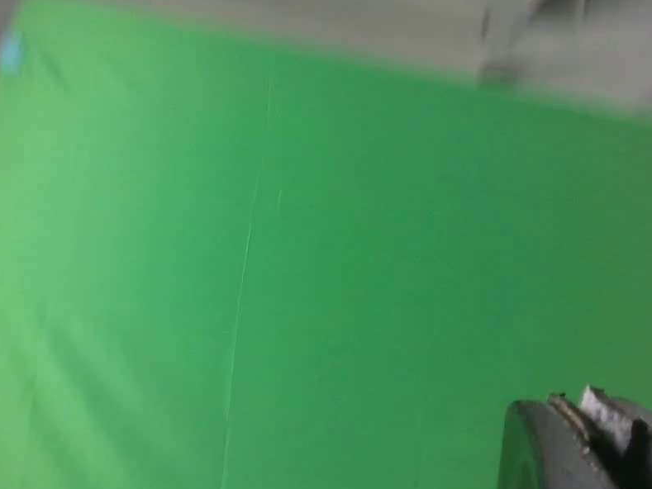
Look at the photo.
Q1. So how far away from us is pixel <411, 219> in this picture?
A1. 64.6 centimetres, roughly.

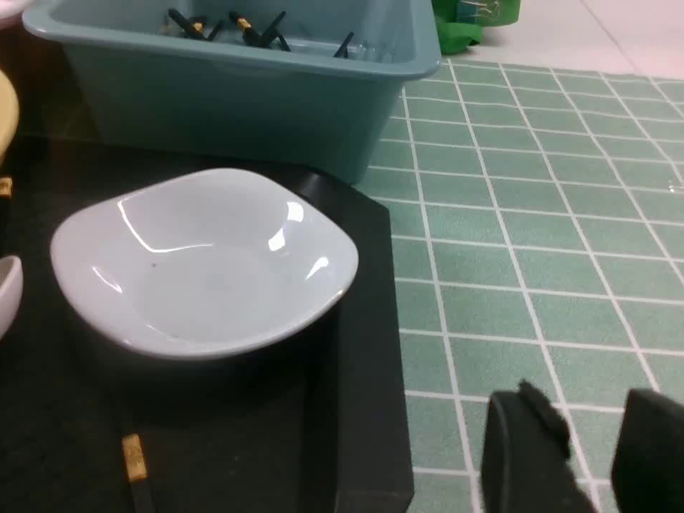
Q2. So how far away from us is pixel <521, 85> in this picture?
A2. 56.6 centimetres, roughly.

